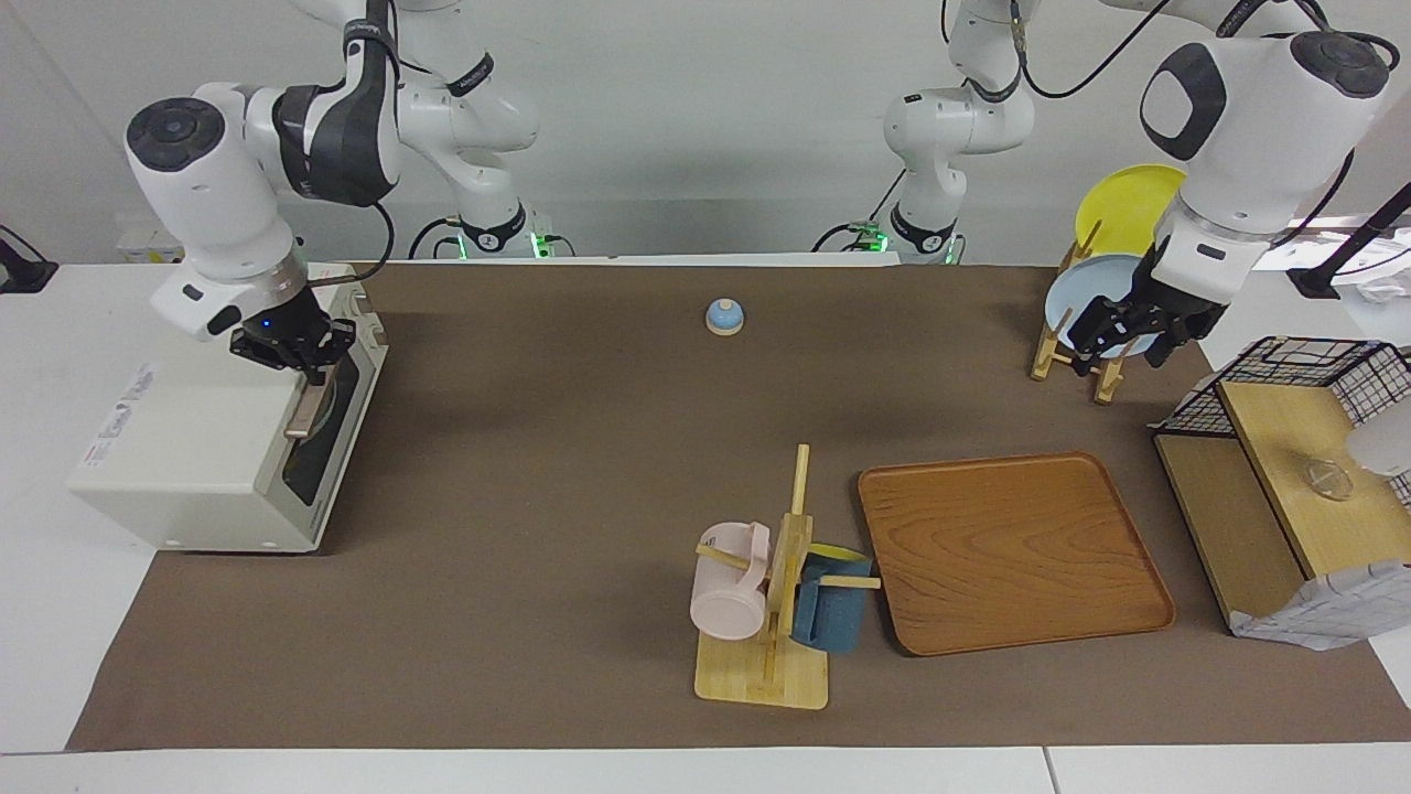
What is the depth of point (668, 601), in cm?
88.0
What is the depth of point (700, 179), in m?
1.84
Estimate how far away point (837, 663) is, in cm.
83.9
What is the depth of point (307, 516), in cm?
87.2
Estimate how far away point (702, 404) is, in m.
1.07
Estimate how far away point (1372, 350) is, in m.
0.85
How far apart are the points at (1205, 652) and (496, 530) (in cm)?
93.6
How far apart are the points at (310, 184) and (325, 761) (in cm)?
62.8
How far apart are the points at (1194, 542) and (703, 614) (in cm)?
72.2
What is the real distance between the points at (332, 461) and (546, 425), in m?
0.29
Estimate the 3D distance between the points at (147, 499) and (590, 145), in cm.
128.2
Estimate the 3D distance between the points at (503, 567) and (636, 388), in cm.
33.9
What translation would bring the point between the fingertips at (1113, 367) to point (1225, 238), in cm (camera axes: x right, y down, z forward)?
-1.6, -10.1, -18.3
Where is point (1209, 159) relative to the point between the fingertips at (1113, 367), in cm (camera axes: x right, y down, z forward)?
-3.4, -16.6, -19.0
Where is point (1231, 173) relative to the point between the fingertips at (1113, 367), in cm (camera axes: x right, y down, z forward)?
-3.0, -14.8, -20.8
